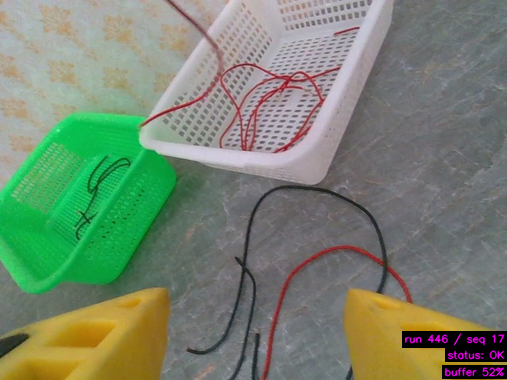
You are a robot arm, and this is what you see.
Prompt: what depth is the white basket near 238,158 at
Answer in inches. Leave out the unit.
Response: 11.2

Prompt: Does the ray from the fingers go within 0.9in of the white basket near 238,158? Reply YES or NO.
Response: NO.

